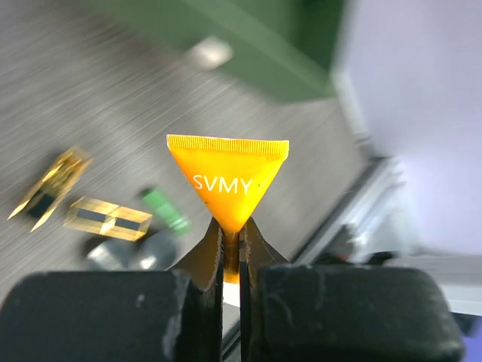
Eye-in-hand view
| the green tube z distance from camera | 35.8 centimetres. |
| the green tube grip opening | 2.2 centimetres. |
| line length the sticks at (107, 217) to the green tube at (166, 211) | 6.9 centimetres. |
| the green tube major axis length | 7.6 centimetres. |
